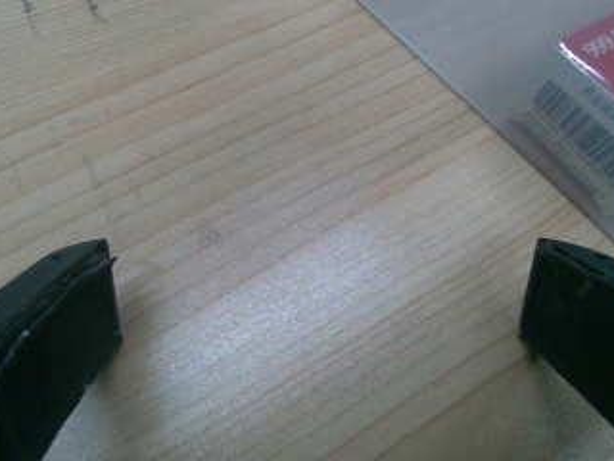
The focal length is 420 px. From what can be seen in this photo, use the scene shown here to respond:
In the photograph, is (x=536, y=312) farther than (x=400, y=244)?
No

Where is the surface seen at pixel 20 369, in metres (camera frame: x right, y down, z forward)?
(-0.040, 0.020, 0.055)

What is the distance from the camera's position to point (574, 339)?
0.08 m

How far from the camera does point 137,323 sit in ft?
0.32

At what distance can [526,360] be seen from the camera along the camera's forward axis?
0.10 m

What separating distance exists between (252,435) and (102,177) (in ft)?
0.26

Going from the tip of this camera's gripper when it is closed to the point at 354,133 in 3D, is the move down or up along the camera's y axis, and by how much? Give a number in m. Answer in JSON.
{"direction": "up", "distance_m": 0.037}

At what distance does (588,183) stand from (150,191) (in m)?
0.12

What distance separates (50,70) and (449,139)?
0.13 metres

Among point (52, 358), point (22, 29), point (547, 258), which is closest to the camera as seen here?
point (52, 358)

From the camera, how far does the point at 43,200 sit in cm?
11.0

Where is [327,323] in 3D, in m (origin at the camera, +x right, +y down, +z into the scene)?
(0.005, 0.023, 0.102)

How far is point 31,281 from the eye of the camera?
0.07 m

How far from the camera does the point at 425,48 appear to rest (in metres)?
0.14

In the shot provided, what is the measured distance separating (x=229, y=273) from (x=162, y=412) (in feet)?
0.12

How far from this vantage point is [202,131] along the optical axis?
0.405 feet

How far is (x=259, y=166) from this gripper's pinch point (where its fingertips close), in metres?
0.03

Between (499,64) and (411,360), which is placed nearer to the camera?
(411,360)

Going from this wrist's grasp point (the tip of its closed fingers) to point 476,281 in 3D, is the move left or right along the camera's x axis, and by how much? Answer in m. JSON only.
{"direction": "right", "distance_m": 0.043}

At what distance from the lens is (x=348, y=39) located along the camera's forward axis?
0.469ft

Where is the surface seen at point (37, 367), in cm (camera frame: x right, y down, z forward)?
(-4.0, 2.1, 5.9)

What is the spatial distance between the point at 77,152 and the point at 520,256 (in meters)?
0.13

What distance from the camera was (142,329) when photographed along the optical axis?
0.322 feet

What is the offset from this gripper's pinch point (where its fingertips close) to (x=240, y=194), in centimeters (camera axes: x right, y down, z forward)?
(-1.9, -1.7, 0.1)

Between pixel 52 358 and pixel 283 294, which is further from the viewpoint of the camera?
pixel 283 294

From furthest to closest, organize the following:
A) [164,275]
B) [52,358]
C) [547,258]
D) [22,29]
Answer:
1. [22,29]
2. [164,275]
3. [547,258]
4. [52,358]
